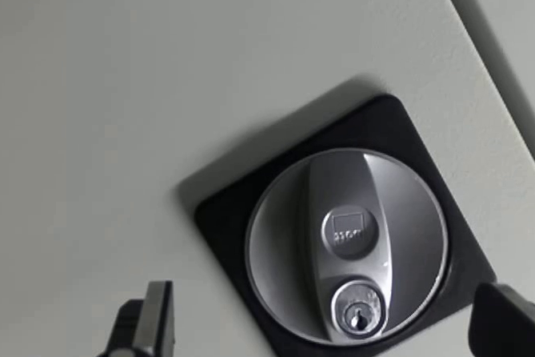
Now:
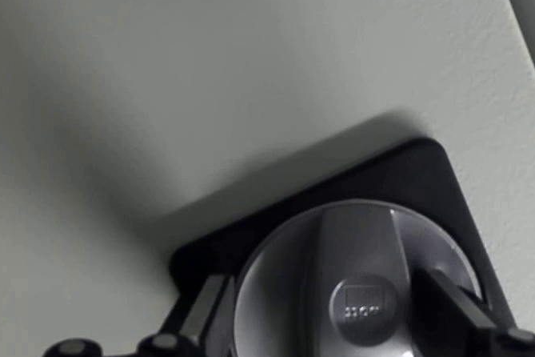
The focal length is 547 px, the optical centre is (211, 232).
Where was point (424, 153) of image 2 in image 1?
[385, 106]
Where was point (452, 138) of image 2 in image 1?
[406, 92]
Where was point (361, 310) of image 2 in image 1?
[347, 234]
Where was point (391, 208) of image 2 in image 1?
[364, 152]
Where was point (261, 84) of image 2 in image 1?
[252, 66]
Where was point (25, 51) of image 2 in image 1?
[67, 61]
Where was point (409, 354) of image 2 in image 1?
[388, 263]
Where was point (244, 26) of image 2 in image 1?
[233, 23]
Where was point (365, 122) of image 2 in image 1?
[336, 87]
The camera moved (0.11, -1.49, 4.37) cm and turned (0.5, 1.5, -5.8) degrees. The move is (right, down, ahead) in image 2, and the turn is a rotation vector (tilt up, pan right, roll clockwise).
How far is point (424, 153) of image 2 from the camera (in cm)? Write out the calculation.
Match in image 1: (385, 106)
Lens distortion: small
Corrected for the turn = (385, 106) rotated by (-0.5, -1.5, 5.8) degrees = (381, 129)
Shift in x = 381 - 424 = -43 px
Pixels from centre = 381 - 211 = 170 px
Depth = (focal length * move right - pixels from centre * move ahead) / shift = (547 * 0.11 - 170 * 4.37) / (-43) = (60.17 - 742.9) / (-43) = -682.73 / (-43) = 15.9 cm
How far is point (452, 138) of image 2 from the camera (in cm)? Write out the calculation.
Match in image 1: (406, 92)
Lens distortion: small
Corrected for the turn = (406, 92) rotated by (-0.5, -1.5, 5.8) degrees = (402, 118)
Shift in x = 402 - 452 = -50 px
Pixels from centre = 402 - 211 = 191 px
Depth = (focal length * move right - pixels from centre * move ahead) / shift = (547 * 0.11 - 191 * 4.37) / (-50) = (60.17 - 834.67) / (-50) = -774.5 / (-50) = 15.5 cm
